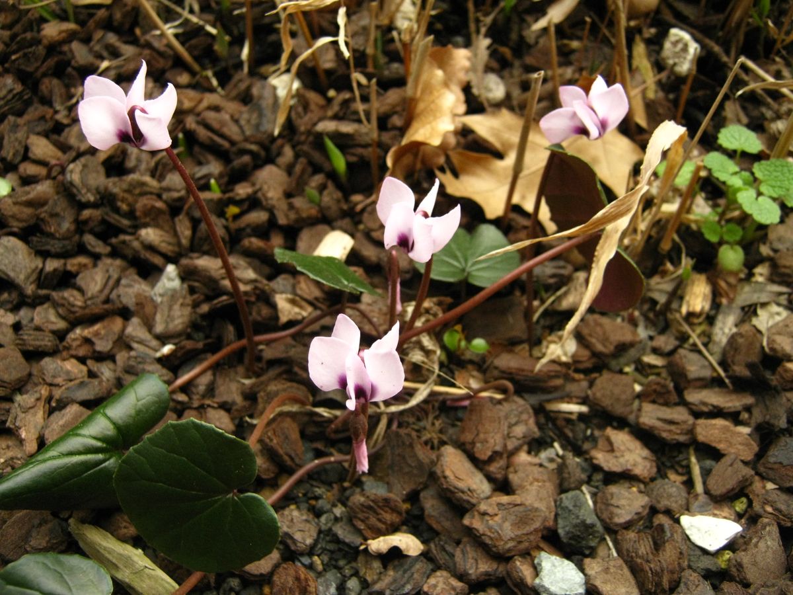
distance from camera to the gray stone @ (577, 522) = 0.318 meters
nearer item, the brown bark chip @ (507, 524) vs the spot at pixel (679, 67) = The brown bark chip @ (507, 524)
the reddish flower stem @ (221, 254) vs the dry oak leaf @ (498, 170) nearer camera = The reddish flower stem
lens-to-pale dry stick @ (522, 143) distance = 0.346 meters
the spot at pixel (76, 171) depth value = 0.368 meters
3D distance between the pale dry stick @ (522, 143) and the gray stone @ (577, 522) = 0.121 meters
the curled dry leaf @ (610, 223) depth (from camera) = 0.302 meters
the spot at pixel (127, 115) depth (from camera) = 0.277 meters
